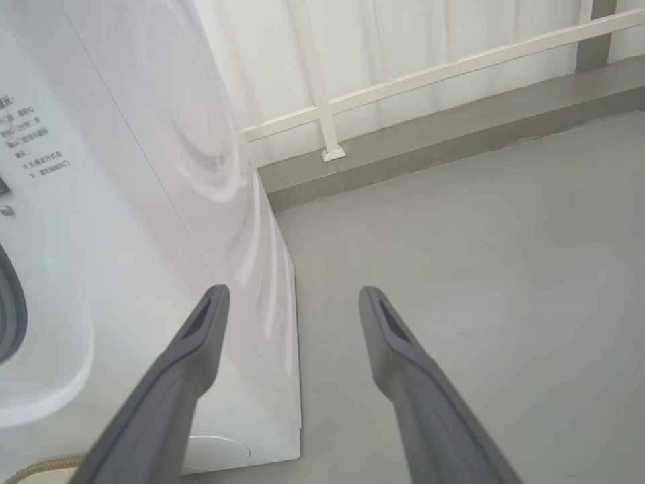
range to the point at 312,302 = 28.0 inches
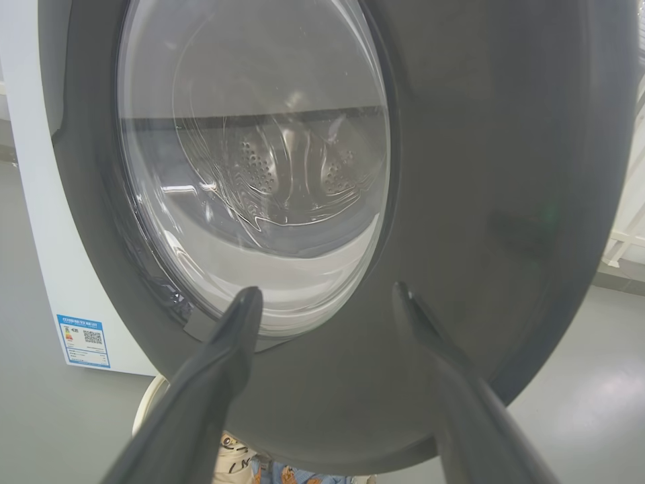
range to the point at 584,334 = 41.2 inches
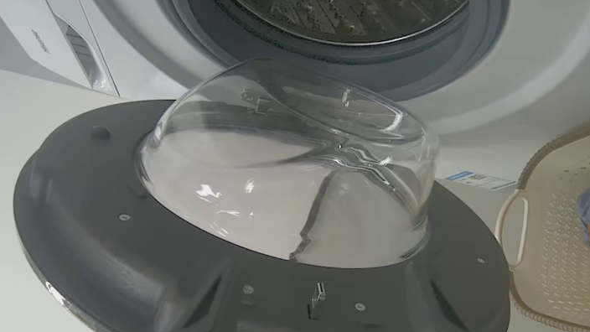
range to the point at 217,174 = 12.1 inches
